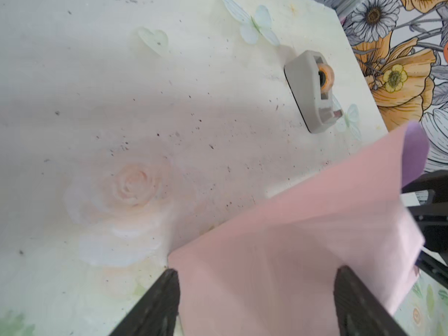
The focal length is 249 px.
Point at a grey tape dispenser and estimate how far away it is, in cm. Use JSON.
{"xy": [312, 94], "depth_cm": 38.7}
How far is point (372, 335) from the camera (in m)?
0.067
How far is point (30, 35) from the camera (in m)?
0.211
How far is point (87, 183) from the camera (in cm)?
19.8
